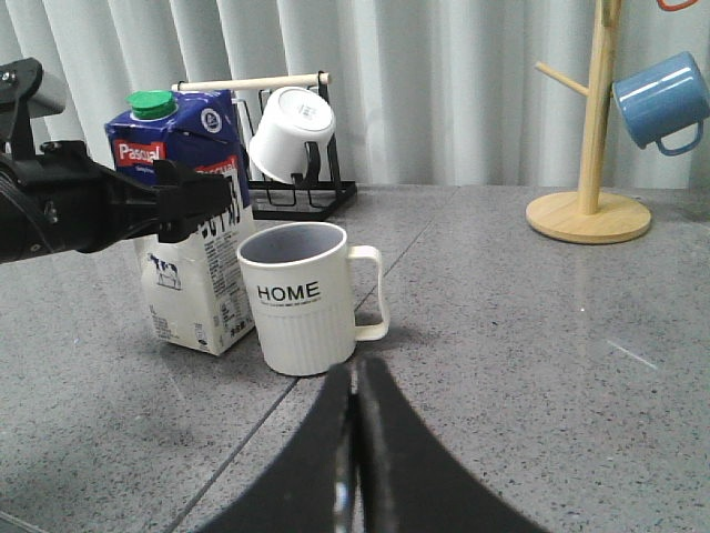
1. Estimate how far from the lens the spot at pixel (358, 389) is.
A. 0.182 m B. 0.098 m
B.
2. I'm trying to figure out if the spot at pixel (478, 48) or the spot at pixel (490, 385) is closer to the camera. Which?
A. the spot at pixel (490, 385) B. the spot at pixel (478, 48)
A.
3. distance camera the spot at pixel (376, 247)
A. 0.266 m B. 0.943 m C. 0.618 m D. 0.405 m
C.
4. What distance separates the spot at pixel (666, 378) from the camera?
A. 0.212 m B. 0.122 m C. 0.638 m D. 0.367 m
D.
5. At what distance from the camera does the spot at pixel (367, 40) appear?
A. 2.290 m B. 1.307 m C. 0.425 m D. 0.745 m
D.
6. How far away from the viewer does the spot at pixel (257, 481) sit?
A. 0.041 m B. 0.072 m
B.
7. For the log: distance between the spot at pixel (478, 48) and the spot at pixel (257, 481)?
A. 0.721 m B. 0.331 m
A.
